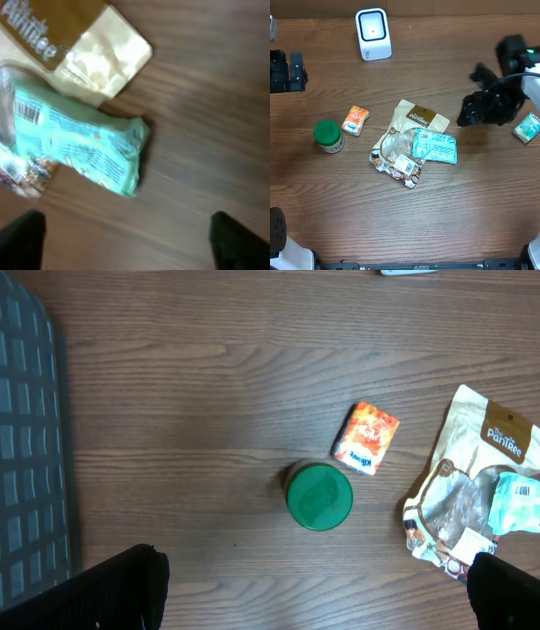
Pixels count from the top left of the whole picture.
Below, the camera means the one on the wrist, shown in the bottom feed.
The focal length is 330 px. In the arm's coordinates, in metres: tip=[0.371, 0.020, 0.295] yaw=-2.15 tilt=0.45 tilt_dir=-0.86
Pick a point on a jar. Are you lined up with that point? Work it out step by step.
Jar: at (319, 495)
Going straight down, the gripper lands at: (280, 472)
Error right in the picture ≈ 0.035 m
Error up in the picture ≈ -0.014 m
Picture right, in the arm's axes = (cos(yaw), sin(yaw)) = (cos(-2.15), sin(-2.15)) = (-0.547, -0.837)
Picture up, in the arm's axes = (-sin(yaw), cos(yaw)) = (0.837, -0.547)
Move = error right × picture right + error up × picture up = 0.035 × (-0.547, -0.837) + (-0.014) × (0.837, -0.547) = (-0.031, -0.022) m
New position = tip + move = (0.371, 0.020) + (-0.031, -0.022) = (0.340, -0.002) m
Length of the move = √((-0.031)² + (-0.022)²) = 0.038 m
Lined up (within 0.02 m)? 0.038 ≥ 0.02, so no
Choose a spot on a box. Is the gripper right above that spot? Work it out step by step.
Box: at (366, 437)
Going straight down, the gripper lands at: (280, 472)
Error right in the picture ≈ 0.097 m
Error up in the picture ≈ 0.043 m
Picture right, in the arm's axes = (cos(yaw), sin(yaw)) = (cos(-2.15), sin(-2.15)) = (-0.547, -0.837)
Picture up, in the arm's axes = (-sin(yaw), cos(yaw)) = (0.837, -0.547)
Move = error right × picture right + error up × picture up = 0.097 × (-0.547, -0.837) + 0.043 × (0.837, -0.547) = (-0.017, -0.105) m
New position = tip + move = (0.371, 0.020) + (-0.017, -0.105) = (0.354, -0.085) m
Length of the move = √((-0.017)² + (-0.105)²) = 0.106 m
Lined up (within 0.02 m)? 0.106 ≥ 0.02, so no
